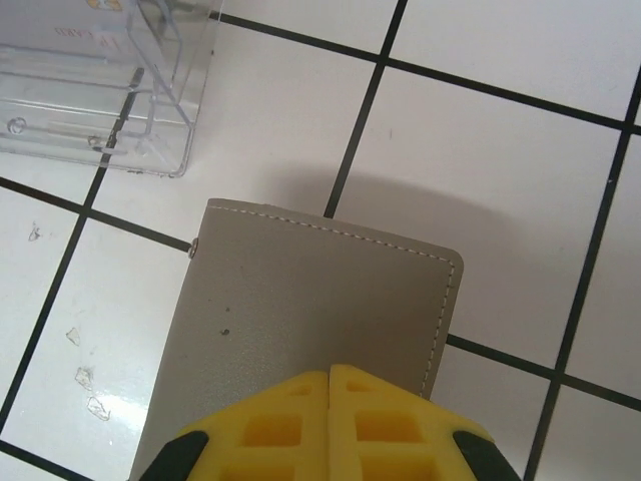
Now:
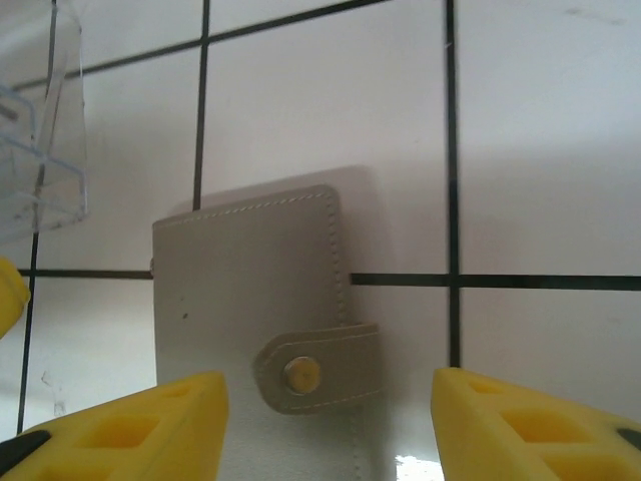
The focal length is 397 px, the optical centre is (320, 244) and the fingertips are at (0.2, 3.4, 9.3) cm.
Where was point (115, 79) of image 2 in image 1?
[264, 46]
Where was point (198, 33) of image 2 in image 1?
[377, 49]
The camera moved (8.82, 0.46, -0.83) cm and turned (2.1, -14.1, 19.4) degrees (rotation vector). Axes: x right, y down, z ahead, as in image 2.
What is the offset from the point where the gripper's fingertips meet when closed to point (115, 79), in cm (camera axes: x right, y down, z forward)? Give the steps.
Same point in image 1: (264, 46)
Lens distortion: small
Without the rotation = (264, 46) rotated by (-2.1, 14.1, -19.4) degrees = (303, 80)
Parallax in x = 303 - 115 = 188 px
Pixels from centre = 303 - 320 = -17 px
Depth = (focal length × move right - pixels from centre × move ahead) / parallax = (397 × 8.82 - (-17) × (-0.83)) / 188 = (3501.54 - 14.11) / 188 = 3487.43 / 188 = 18.6 cm
Right of the camera = (x - centre x) × depth / focal length = (115 - 320) × 18.6 / 397 = -9.6 cm
Down from the camera = (y - centre y) × depth / focal length = (79 - 244) × 18.6 / 397 = -7.7 cm
Offset = (right, down, depth) - fingertips = (-9.6, -7.7, 18.6) - (0.2, 3.4, 9.3) = (-9.8, -11.1, 9.3) cm
Is that point where the fingertips would close? no
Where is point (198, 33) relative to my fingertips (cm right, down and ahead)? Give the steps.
Same point in image 1: (377, 49)
Lens distortion: small
Without the rotation = (377, 49) rotated by (-2.1, 14.1, -19.4) degrees = (408, 33)
Parallax in x = 408 - 198 = 210 px
Pixels from centre = 408 - 320 = 88 px
Depth = (focal length × move right - pixels from centre × move ahead) / parallax = (397 × 8.82 - 88 × (-0.83)) / 210 = (3501.54 - (-73.04)) / 210 = 3574.58 / 210 = 17.0 cm
Right of the camera = (x - centre x) × depth / focal length = (198 - 320) × 17.0 / 397 = -5.2 cm
Down from the camera = (y - centre y) × depth / focal length = (33 - 244) × 17.0 / 397 = -9.0 cm
Offset = (right, down, depth) - fingertips = (-5.2, -9.0, 17.0) - (0.2, 3.4, 9.3) = (-5.4, -12.4, 7.7) cm
Is that point where the fingertips would close? no
